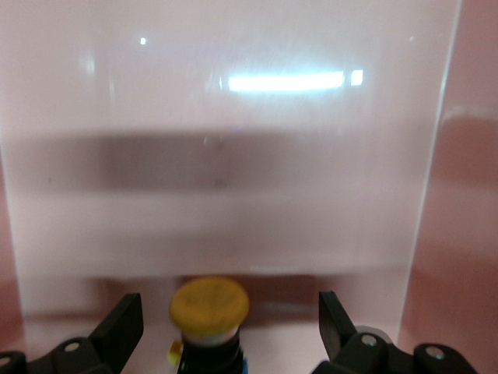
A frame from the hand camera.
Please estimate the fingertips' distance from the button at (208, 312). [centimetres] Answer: That's about 1.9 centimetres.
